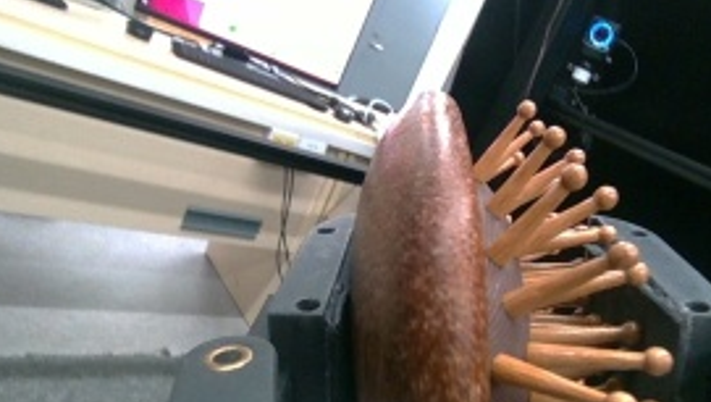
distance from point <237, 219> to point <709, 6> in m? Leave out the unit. 1.26
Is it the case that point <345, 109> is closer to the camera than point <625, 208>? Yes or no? no
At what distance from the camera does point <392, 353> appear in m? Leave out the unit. 0.07
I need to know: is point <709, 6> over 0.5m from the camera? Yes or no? yes
